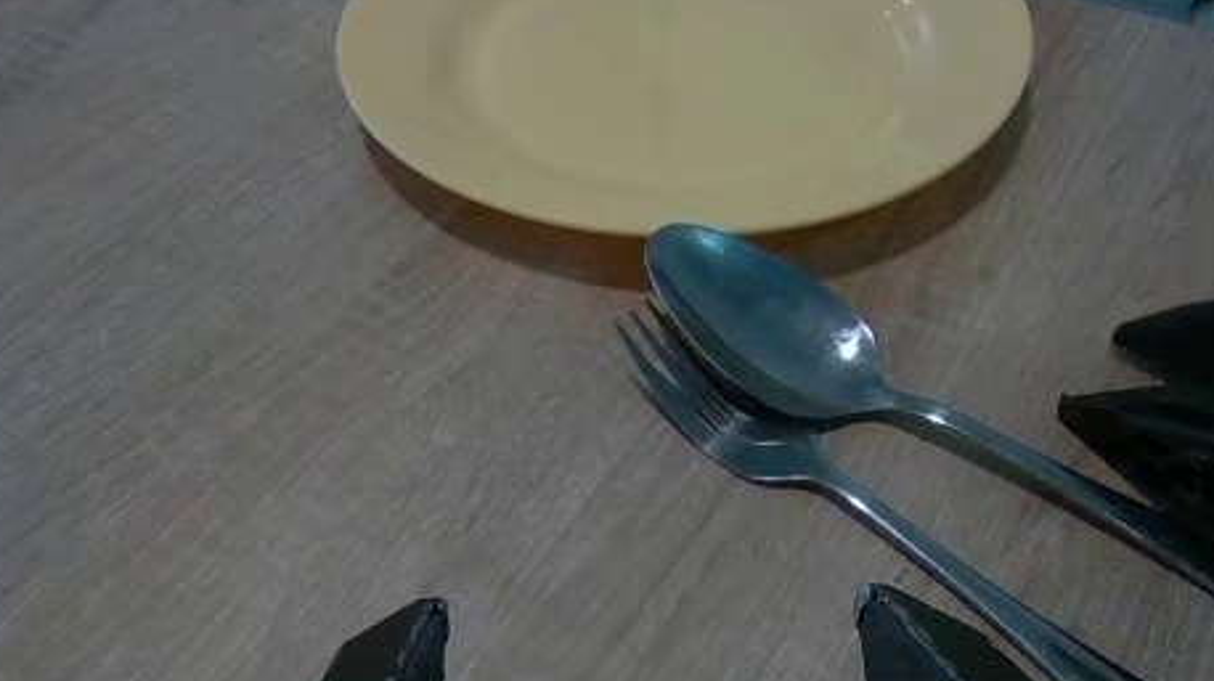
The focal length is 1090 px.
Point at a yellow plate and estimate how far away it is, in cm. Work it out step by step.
Position in the image: (621, 46)
Edge pixels: (337, 47), (1029, 47)
Apparent span = 1029 − 337 = 692 px
Real span ≈ 20.0 cm
Distance = focal length × real span ÷ apparent span = 1090 × 20.0 ÷ 692 = 31.5 cm
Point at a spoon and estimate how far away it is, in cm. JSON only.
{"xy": [775, 332], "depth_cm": 24.4}
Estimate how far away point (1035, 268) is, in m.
0.268
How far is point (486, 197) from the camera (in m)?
0.275
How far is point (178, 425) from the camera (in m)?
0.251
